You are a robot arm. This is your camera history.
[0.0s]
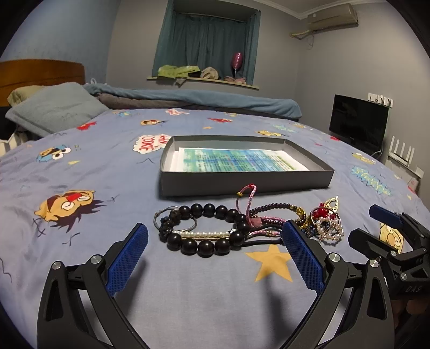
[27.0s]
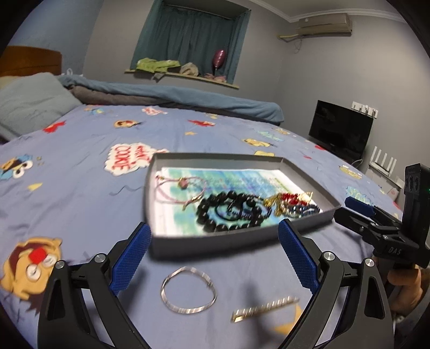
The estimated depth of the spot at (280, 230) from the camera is 11.0 cm.
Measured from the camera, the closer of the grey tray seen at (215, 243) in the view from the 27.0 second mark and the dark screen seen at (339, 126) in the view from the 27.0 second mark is the grey tray.
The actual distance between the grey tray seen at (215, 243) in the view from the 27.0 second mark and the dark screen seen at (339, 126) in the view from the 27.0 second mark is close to 173.7 cm.
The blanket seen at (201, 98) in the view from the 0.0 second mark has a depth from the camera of 112.2 cm.
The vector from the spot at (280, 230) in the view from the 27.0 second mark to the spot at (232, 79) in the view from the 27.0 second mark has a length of 249.1 cm.
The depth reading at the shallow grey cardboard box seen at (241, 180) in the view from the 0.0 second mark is 21.8 cm.
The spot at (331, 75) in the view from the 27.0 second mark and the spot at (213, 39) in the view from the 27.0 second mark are 201.2 cm apart.
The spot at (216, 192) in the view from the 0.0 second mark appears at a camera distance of 22.2 cm.
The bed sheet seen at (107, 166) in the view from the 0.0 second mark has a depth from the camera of 26.6 cm.
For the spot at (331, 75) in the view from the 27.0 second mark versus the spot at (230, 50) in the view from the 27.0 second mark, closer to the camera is the spot at (331, 75) in the view from the 27.0 second mark.
